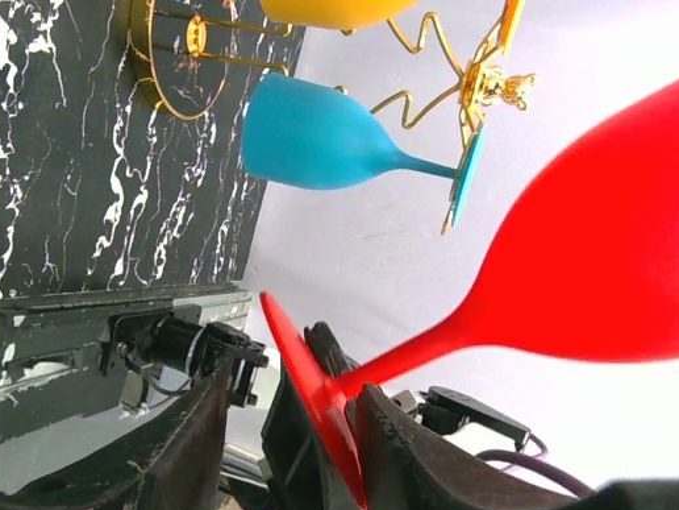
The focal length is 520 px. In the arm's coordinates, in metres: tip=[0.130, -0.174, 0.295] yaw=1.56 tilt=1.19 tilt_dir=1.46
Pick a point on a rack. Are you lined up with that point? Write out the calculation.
Rack: at (482, 79)
Spot straight below the gripper: (288, 385)
Offset right in the picture ≈ 0.364 m
Offset up in the picture ≈ -0.100 m (measured in the arm's xy plane; from this camera angle, the point appears above the landing spot)
Picture right, in the arm's axes = (cos(yaw), sin(yaw)) = (cos(1.56), sin(1.56)) = (0.011, 1.000)
Picture up, in the arm's axes = (-sin(yaw), cos(yaw)) = (-1.000, 0.011)
Move = offset right × picture right + offset up × picture up = 0.364 × (0.011, 1.000) + (-0.100) × (-1.000, 0.011) = (0.104, 0.363) m
New position = tip + move = (0.130, -0.174) + (0.104, 0.363) = (0.234, 0.189) m
Length of the move = √(0.104² + 0.363²) = 0.378 m
Lined up (within 0.02 m)? 0.378 ≥ 0.02, so no
